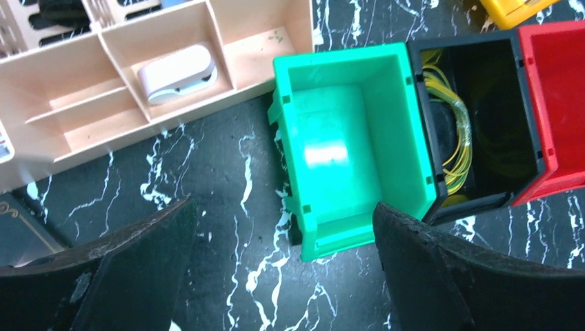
the green bin located at x=344, y=109 forward separation from the jaw tips along the approach axis: 7 inches
the yellow bin located at x=502, y=15 offset left or right of the gripper: 10 inches right
the black bin located at x=480, y=63 left/right from fingers: 8 inches right
